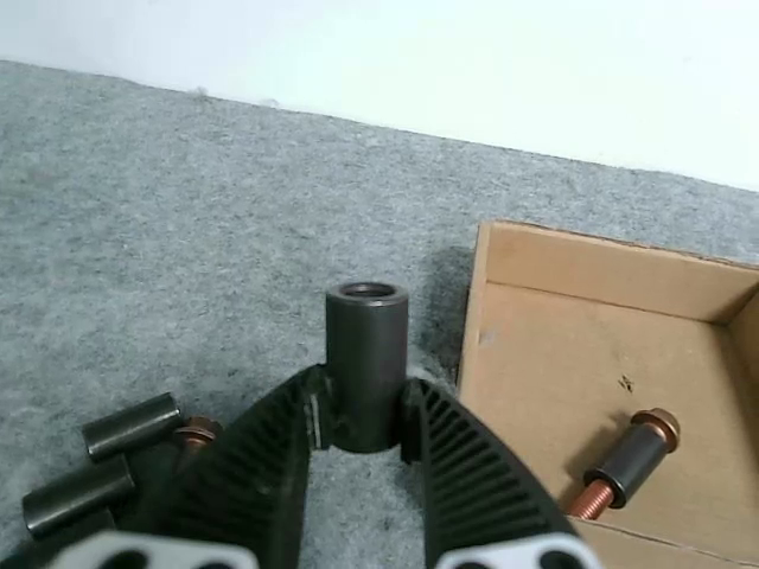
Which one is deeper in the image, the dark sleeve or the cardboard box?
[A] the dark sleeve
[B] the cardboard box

[B] the cardboard box

